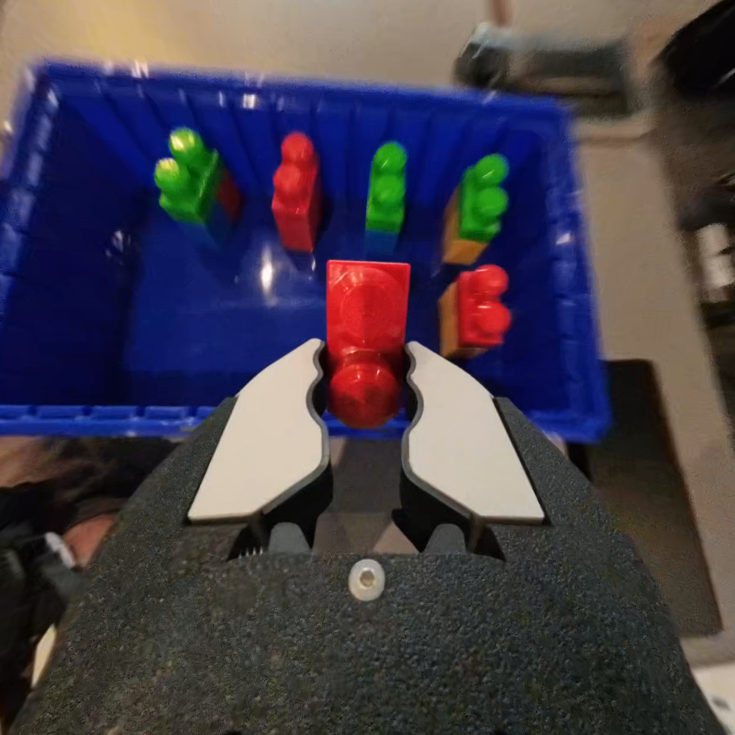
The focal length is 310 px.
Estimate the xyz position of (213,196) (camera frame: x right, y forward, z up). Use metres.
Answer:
(-0.139, 0.278, 0.153)

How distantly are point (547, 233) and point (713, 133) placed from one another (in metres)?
2.06

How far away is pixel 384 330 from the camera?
0.11 m

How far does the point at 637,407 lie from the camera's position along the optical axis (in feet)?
1.03

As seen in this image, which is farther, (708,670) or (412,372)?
(708,670)

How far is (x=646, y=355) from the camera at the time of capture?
32.7 cm

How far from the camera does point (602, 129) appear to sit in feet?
1.23

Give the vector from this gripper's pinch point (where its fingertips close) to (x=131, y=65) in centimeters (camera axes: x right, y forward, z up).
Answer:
(-17.7, 8.9, 21.7)

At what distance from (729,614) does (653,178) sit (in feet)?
1.52

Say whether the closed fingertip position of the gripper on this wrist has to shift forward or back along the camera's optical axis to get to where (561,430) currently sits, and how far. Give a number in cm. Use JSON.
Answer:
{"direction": "forward", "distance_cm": 5.9}

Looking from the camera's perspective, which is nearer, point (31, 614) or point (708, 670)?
point (31, 614)

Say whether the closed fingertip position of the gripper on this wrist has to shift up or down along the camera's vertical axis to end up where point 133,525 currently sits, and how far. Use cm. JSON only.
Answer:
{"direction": "down", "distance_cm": 4.0}

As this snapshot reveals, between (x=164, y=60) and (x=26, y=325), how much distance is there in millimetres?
350

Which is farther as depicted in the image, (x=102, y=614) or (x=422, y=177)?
(x=422, y=177)

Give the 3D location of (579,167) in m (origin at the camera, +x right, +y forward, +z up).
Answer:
(0.254, 0.369, 0.239)

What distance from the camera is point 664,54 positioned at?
4.645 ft

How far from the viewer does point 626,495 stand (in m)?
0.30

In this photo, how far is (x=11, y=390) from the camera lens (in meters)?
0.20

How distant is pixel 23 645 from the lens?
0.502 feet

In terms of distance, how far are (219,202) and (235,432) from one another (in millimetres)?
287

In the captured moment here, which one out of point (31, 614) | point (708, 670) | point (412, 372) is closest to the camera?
point (412, 372)

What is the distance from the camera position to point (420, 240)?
1.093ft

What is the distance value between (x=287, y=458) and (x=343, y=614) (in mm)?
36

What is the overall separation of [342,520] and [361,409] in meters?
0.21

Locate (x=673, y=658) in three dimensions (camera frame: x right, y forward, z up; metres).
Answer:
(0.043, 0.044, -0.041)

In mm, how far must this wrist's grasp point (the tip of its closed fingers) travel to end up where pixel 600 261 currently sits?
350

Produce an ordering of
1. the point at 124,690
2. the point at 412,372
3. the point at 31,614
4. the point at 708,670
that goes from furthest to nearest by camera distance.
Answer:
the point at 708,670
the point at 31,614
the point at 412,372
the point at 124,690
